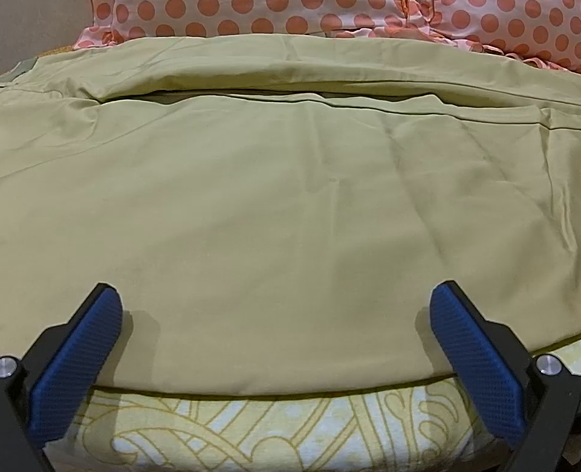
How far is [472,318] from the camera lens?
0.09 metres

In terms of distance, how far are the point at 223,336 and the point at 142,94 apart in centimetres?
21.9

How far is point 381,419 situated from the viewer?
0.306ft

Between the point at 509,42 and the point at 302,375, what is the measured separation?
54.4 cm

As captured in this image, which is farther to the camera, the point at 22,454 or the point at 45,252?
the point at 45,252

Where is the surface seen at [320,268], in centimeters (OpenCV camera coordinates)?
(1.1, 1.2, 13.2)

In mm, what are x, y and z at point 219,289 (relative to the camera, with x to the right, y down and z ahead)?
(-24, 19, 125)

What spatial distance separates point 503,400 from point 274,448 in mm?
58

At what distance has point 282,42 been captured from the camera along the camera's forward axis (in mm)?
340

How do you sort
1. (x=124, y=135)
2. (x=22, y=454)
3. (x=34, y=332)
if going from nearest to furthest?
(x=22, y=454) < (x=34, y=332) < (x=124, y=135)

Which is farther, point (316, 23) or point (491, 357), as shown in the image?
point (316, 23)

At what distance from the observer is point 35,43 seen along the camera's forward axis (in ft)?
1.70

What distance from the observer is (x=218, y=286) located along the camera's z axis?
126mm

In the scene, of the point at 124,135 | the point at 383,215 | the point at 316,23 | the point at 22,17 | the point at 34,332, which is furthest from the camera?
the point at 22,17

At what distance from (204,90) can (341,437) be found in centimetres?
24.7

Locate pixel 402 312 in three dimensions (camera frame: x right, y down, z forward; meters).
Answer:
(0.036, 0.025, 0.116)

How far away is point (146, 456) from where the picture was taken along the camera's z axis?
82 mm

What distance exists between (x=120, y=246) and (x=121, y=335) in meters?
0.04

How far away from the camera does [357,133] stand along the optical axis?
20.6 centimetres

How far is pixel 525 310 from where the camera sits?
111 millimetres

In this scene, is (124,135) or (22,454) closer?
(22,454)

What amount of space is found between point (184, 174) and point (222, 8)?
0.34m

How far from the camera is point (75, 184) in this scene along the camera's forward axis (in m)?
0.17
